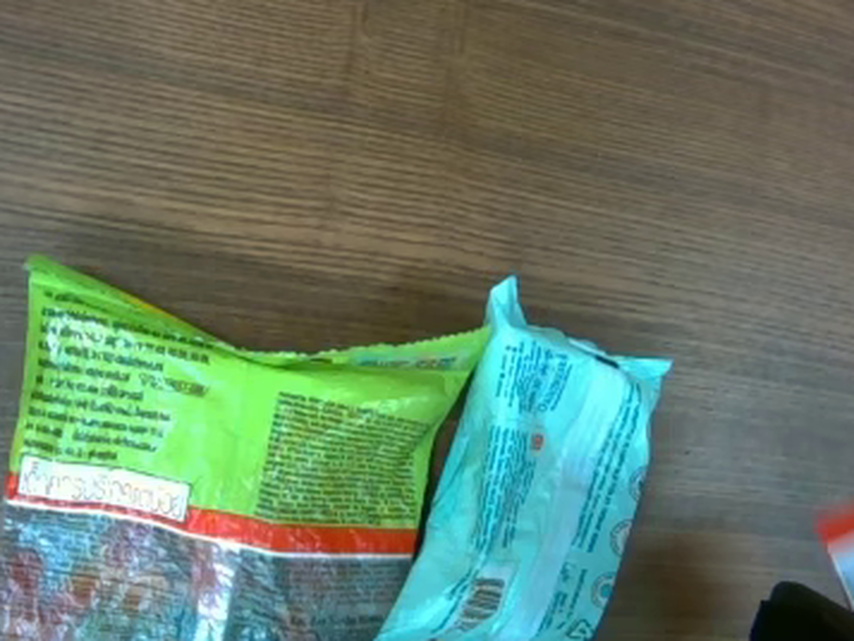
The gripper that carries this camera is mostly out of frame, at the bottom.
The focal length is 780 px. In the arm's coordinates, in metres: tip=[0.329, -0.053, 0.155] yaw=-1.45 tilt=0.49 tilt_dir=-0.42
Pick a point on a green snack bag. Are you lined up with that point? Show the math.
Green snack bag: pixel (216, 469)
Going straight down, the gripper lands at: (242, 450)
Offset right in the picture ≈ -0.008 m
Offset up in the picture ≈ -0.006 m
Picture right, in the arm's axes = (cos(yaw), sin(yaw)) = (cos(-1.45), sin(-1.45)) = (0.121, -0.993)
Picture up, in the arm's axes = (-sin(yaw), cos(yaw)) = (0.993, 0.121)
Move = offset right × picture right + offset up × picture up = -0.008 × (0.121, -0.993) + (-0.006) × (0.993, 0.121) = (-0.007, 0.007) m
Goal = tip + move = (0.329, -0.053) + (-0.007, 0.007) = (0.322, -0.046) m
Length of the move = √((-0.007)² + 0.007²) = 0.010 m
Lined up (within 0.02 m)? 0.010 < 0.02, so yes
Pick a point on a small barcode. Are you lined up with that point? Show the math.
Small barcode: pixel (482, 603)
Going straight down, the gripper lands at: (242, 450)
Offset right in the picture ≈ 0.074 m
Offset up in the picture ≈ -0.050 m
Picture right, in the arm's axes = (cos(yaw), sin(yaw)) = (cos(-1.45), sin(-1.45)) = (0.121, -0.993)
Picture up, in the arm's axes = (-sin(yaw), cos(yaw)) = (0.993, 0.121)
Move = offset right × picture right + offset up × picture up = 0.074 × (0.121, -0.993) + (-0.050) × (0.993, 0.121) = (-0.041, -0.080) m
Goal = tip + move = (0.329, -0.053) + (-0.041, -0.080) = (0.288, -0.133) m
Length of the move = √((-0.041)² + (-0.080)²) = 0.090 m
Lined up (within 0.02 m)? 0.090 ≥ 0.02, so no
